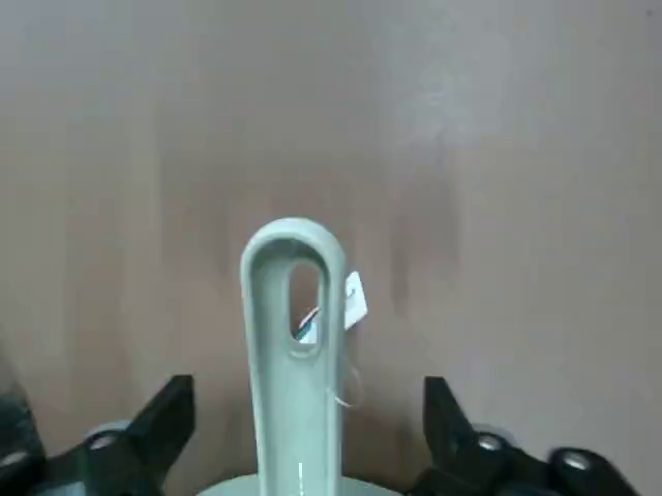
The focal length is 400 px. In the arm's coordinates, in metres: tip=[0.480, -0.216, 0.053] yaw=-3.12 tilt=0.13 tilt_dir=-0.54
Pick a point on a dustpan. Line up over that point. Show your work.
Dustpan: pixel (295, 376)
Going straight down, the gripper lands at: (311, 383)
Gap right in the image ~ -0.006 m
Gap up in the image ~ 0.003 m
Image right, in the arm's axes = (cos(yaw), sin(yaw)) = (cos(-3.12), sin(-3.12)) = (-1.000, -0.022)
Image up, in the arm's axes = (-sin(yaw), cos(yaw)) = (0.022, -1.000)
Move = gap right * image right + gap up * image up = -0.006 * (-1.000, -0.022) + 0.003 * (0.022, -1.000) = (0.006, -0.003) m
Target = tip + move = (0.480, -0.216) + (0.006, -0.003) = (0.486, -0.219) m
Length of the move = sqrt(0.006**2 + (-0.003)**2) = 0.007 m
Lined up before moving (within 0.02 m)? 0.007 < 0.02, so yes
